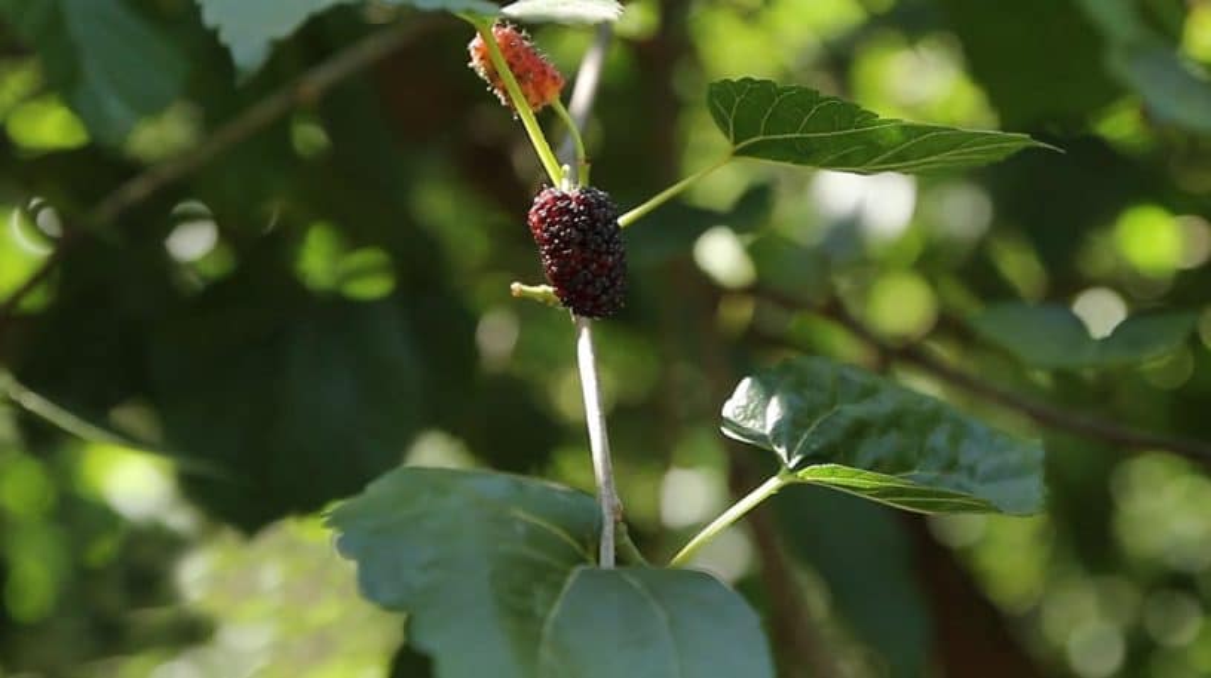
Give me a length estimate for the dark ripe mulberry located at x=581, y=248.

1 in

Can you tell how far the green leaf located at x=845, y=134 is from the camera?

18 in

